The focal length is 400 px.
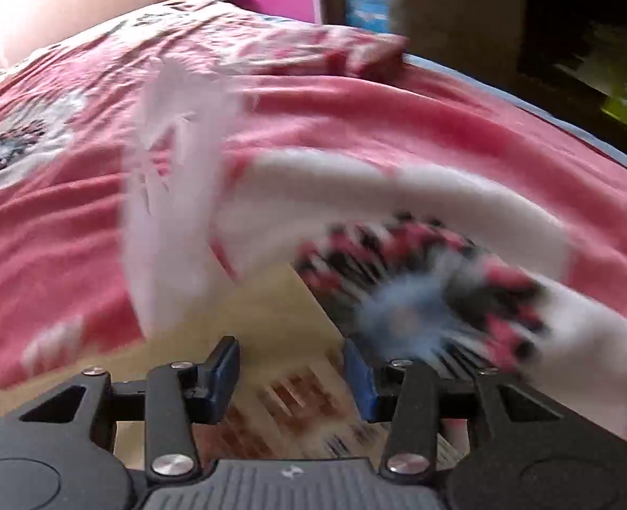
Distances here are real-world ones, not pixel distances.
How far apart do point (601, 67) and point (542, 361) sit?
0.884 metres

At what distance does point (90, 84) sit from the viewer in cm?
39.0

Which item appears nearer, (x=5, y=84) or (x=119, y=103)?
(x=119, y=103)

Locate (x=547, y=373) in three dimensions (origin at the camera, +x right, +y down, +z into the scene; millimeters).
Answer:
(93, 47, 134)

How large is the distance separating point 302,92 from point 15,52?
9.980ft

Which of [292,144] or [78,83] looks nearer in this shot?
[292,144]

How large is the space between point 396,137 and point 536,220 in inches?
4.06

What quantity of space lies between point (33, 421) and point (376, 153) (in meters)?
0.209

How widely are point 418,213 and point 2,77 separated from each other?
87.6 centimetres

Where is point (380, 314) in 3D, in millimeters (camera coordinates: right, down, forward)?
(27, 24, 161)

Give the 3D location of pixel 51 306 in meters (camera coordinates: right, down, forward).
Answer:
(-0.134, 0.027, 0.173)

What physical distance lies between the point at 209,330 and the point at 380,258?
7.8 cm

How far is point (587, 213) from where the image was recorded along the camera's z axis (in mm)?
185

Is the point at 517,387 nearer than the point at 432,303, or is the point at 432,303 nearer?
the point at 517,387

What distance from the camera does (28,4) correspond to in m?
1.889

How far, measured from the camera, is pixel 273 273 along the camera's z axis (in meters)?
0.177

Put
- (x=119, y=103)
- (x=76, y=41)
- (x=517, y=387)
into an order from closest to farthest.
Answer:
(x=517, y=387), (x=119, y=103), (x=76, y=41)

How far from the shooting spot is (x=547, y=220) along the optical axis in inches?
7.03

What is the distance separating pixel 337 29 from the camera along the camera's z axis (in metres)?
0.331

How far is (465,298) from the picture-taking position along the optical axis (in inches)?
6.17

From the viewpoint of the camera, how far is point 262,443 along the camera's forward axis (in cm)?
13.0

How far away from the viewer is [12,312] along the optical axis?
0.564 ft

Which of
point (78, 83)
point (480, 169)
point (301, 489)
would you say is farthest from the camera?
point (78, 83)
